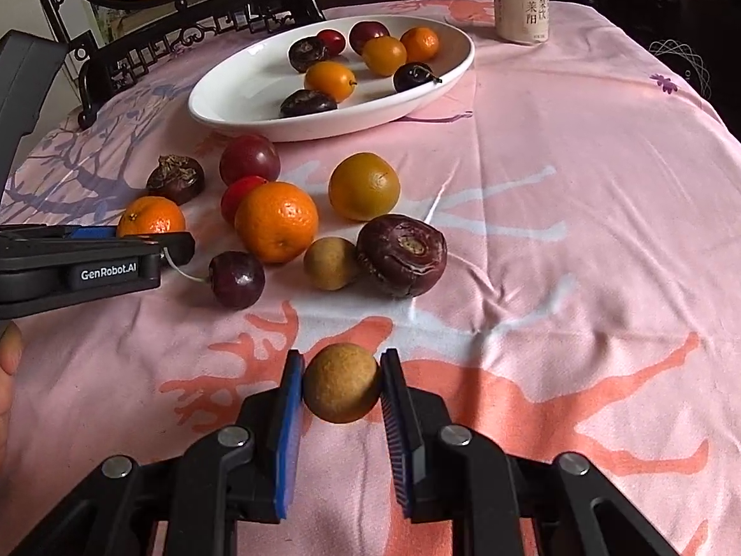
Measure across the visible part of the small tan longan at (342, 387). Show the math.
Physical size ≈ 2.5 cm
Edge pixels: (342, 342), (342, 424)
Apparent size = 424 − 342 = 82 px
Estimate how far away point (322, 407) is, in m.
0.11
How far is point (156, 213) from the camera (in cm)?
20.4
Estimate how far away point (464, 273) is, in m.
0.18
